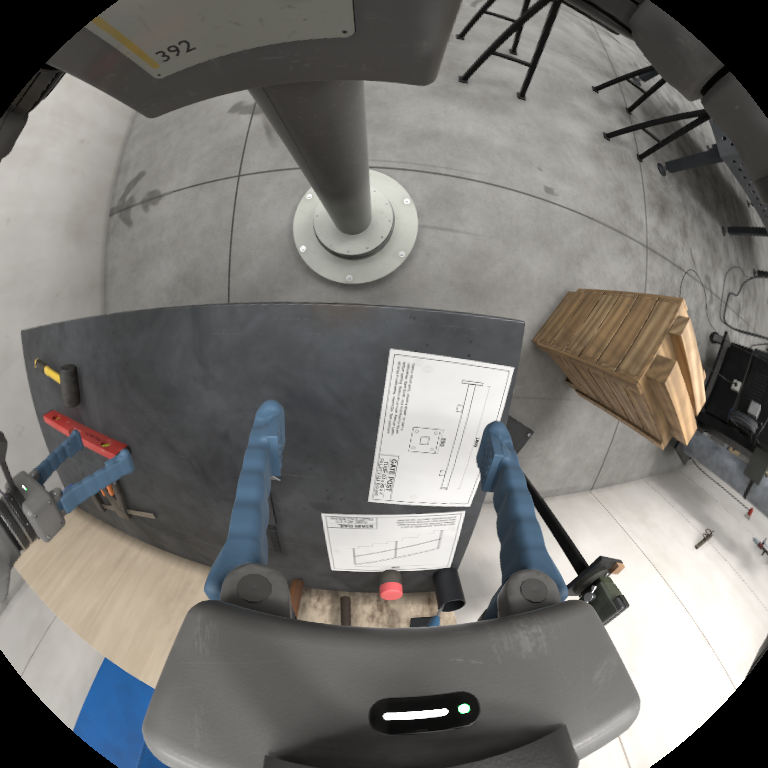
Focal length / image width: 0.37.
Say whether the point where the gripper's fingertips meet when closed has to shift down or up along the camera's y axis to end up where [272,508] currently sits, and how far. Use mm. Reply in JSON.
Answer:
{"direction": "down", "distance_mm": 223}

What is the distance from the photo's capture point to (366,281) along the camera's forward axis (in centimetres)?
113.2

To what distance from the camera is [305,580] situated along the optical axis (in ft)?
1.974

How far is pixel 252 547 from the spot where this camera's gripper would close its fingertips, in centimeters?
11.5

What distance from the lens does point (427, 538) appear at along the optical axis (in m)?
0.550

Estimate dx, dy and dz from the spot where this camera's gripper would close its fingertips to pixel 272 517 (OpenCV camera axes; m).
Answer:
(-0.234, 0.248, 0.338)

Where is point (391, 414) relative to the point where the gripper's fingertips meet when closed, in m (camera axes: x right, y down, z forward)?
(0.012, 0.018, 0.280)

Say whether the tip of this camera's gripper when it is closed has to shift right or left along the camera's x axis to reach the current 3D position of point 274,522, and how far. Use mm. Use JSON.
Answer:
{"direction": "left", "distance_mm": 233}

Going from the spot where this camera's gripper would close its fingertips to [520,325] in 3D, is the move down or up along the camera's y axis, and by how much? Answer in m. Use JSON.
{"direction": "up", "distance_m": 0.126}

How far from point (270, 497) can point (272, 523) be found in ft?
0.251

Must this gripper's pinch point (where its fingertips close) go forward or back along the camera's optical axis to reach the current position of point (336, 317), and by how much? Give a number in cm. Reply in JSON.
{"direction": "forward", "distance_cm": 23.1}

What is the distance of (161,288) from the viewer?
1.123m

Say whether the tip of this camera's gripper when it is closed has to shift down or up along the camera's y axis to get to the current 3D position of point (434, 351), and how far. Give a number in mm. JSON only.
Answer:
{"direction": "up", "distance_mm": 81}

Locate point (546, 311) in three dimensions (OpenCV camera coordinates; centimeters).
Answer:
(82.0, -36.6, 122.5)

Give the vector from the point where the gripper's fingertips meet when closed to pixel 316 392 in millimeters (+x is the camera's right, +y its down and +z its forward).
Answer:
(-108, -18, 266)

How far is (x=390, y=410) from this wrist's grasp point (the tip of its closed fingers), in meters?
0.278

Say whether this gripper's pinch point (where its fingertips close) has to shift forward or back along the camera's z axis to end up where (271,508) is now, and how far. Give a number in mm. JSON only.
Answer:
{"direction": "forward", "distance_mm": 330}

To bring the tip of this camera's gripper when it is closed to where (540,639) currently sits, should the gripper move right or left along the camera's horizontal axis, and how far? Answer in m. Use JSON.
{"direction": "right", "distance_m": 0.033}
